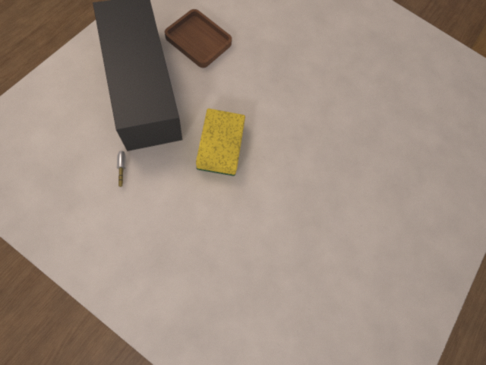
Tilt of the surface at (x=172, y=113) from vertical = 90°
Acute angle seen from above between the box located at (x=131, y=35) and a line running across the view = 74°
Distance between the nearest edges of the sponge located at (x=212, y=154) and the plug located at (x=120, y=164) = 11 centimeters
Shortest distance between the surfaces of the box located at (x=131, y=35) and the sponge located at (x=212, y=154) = 3 centimeters
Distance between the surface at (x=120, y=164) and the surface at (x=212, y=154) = 14 centimeters
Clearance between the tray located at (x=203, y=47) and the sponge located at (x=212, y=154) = 10 centimeters
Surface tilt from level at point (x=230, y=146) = 0°
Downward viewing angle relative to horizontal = 70°
